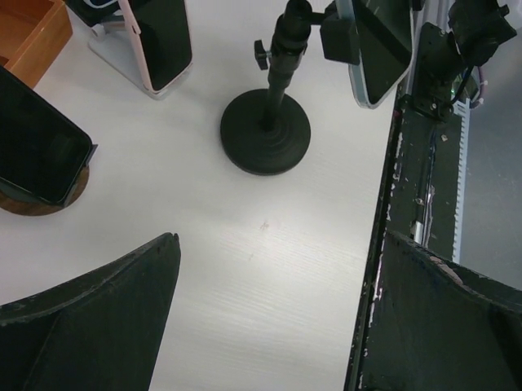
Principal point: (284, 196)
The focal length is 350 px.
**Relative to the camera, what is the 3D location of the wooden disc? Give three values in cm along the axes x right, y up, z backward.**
(-26.2, -1.0, -34.0)

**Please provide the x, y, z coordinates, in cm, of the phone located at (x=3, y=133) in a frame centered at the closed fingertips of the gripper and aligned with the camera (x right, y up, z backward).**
(-21.0, 6.6, -11.4)

